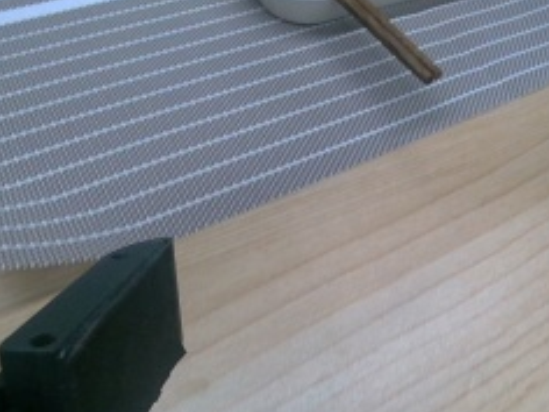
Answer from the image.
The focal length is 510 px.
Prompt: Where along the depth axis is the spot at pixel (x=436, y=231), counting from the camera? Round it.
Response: Approx. 0.19 m

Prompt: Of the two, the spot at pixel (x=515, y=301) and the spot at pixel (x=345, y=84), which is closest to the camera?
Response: The spot at pixel (x=515, y=301)

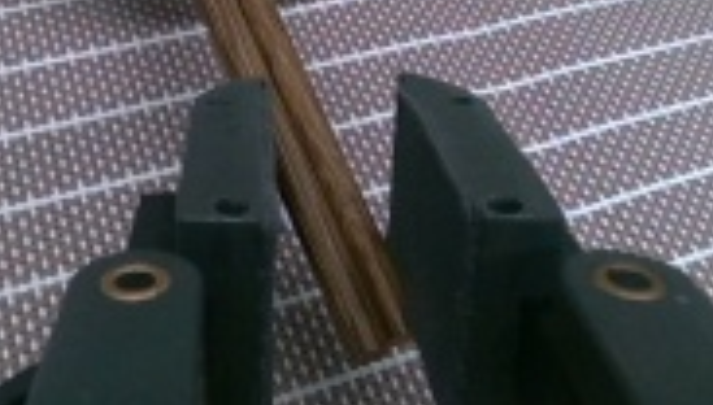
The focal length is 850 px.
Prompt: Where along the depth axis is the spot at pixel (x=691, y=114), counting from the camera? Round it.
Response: Approx. 0.16 m

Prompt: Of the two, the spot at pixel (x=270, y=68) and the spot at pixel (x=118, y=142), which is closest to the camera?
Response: The spot at pixel (x=270, y=68)

